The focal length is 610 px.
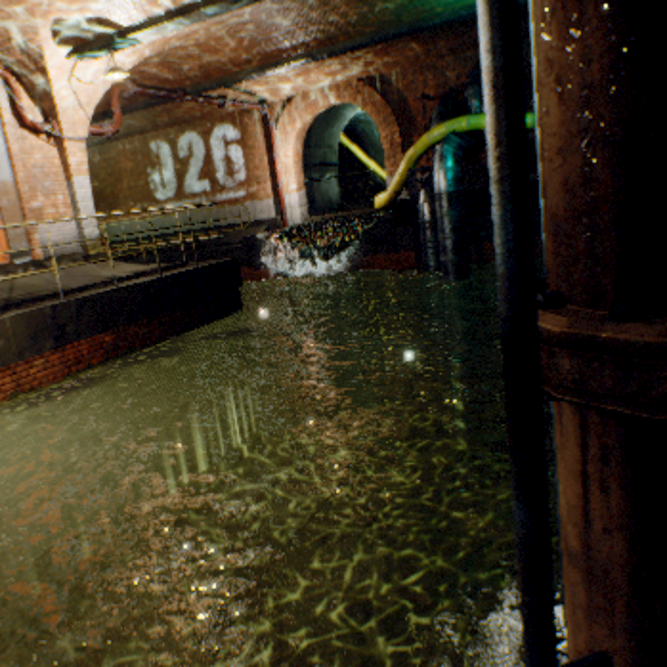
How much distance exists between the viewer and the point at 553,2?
1.74 meters

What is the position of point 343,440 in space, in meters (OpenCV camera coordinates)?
(0.18, 2.75, 15.69)

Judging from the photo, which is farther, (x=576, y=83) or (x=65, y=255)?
(x=65, y=255)

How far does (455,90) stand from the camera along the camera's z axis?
57.7 feet

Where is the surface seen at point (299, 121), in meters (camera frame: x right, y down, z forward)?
(-1.22, -6.98, 20.28)

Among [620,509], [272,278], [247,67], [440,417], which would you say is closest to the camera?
[620,509]

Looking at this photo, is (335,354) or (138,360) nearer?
(138,360)

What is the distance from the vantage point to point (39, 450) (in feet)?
29.9

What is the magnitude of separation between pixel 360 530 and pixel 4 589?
6.19 metres

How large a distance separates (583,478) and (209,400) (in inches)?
464

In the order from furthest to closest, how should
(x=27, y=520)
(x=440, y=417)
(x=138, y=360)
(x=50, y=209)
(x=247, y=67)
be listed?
1. (x=440, y=417)
2. (x=247, y=67)
3. (x=50, y=209)
4. (x=138, y=360)
5. (x=27, y=520)

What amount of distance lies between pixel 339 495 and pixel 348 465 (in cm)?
131

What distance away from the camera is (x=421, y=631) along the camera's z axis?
909 cm

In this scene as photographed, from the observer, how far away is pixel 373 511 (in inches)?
498

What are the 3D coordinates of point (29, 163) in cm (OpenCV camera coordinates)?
(-607, -337, 1171)

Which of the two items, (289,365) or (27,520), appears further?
(289,365)

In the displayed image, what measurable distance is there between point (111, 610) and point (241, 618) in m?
2.05

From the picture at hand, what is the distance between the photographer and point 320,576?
10.6 metres

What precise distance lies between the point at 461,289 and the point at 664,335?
12.9m

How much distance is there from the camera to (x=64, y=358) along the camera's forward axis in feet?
31.5

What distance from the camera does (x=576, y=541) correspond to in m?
2.09

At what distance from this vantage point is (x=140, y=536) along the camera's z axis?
10809 mm

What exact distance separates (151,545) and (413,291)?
404 inches
